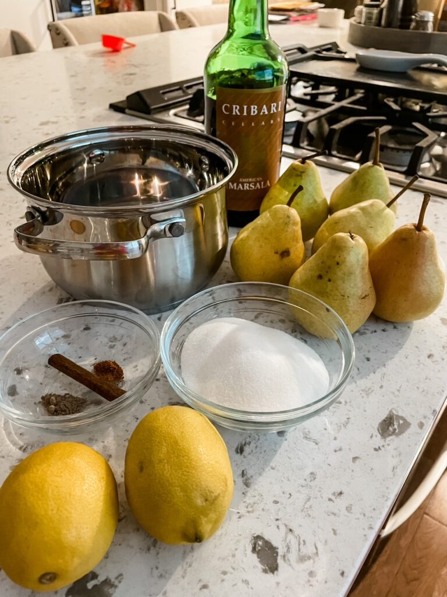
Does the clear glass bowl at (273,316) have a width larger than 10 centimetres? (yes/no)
Yes.
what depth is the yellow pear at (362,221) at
56.4 centimetres.
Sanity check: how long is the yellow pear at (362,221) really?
10.5 centimetres.
